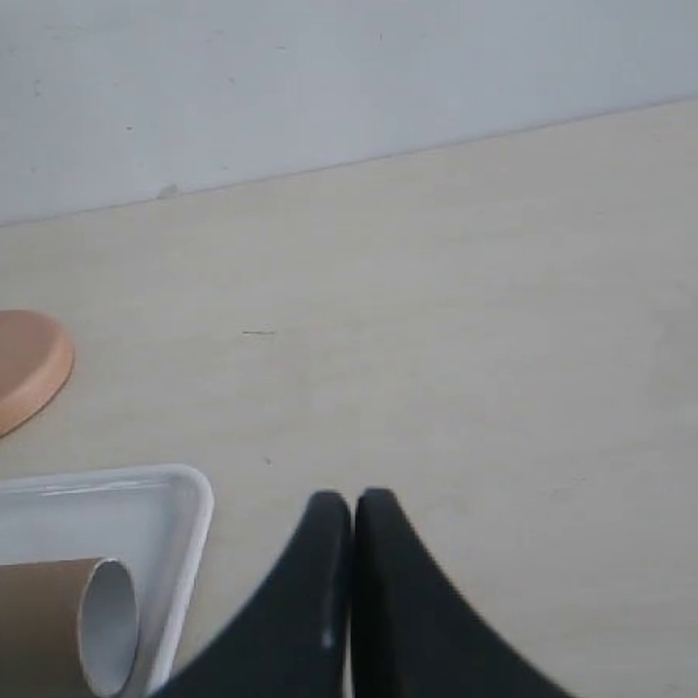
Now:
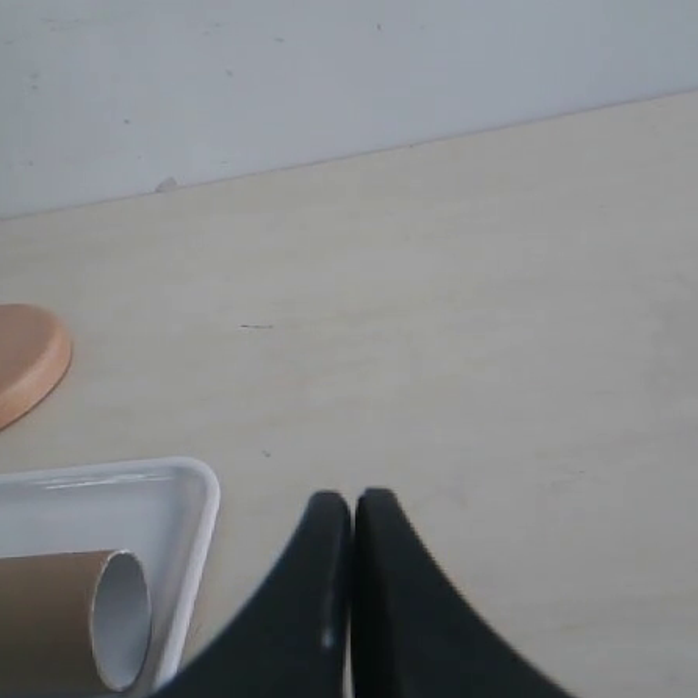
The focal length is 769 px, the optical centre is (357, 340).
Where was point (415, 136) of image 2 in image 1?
[419, 143]
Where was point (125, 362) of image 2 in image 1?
[125, 368]
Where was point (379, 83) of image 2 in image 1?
[382, 90]
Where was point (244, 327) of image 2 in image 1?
[244, 334]
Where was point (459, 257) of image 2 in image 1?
[460, 263]
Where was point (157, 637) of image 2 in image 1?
[148, 644]
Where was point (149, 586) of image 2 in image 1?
[138, 593]
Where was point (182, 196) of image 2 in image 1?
[186, 203]
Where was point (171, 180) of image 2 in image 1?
[176, 187]
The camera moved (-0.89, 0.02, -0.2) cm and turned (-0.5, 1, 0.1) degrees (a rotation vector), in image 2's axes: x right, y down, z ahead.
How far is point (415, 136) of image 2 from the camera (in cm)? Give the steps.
Same point in image 1: (419, 143)
Lens distortion: small
Without the rotation = (419, 143) rotated by (0.5, -1, -0.1) degrees = (405, 136)
Disparity in x = 405 - 415 = -10 px
Pixels from centre = 405 - 357 = 48 px
Depth = (focal length · move right - pixels from centre · move ahead) / disparity = (769 · (-0.89) - 48 · (-0.2)) / (-10) = (-684.41 - (-9.6)) / (-10) = -674.81 / (-10) = 67.5 cm
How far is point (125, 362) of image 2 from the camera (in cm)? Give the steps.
Same point in image 1: (125, 368)
Lens distortion: small
Without the rotation = (125, 368) rotated by (0.5, -1, -0.1) degrees = (110, 362)
Disparity in x = 110 - 125 = -15 px
Pixels from centre = 110 - 357 = -247 px
Depth = (focal length · move right - pixels from centre · move ahead) / disparity = (769 · (-0.89) - (-247) · (-0.2)) / (-15) = (-684.41 - 49.4) / (-15) = -733.81 / (-15) = 48.9 cm
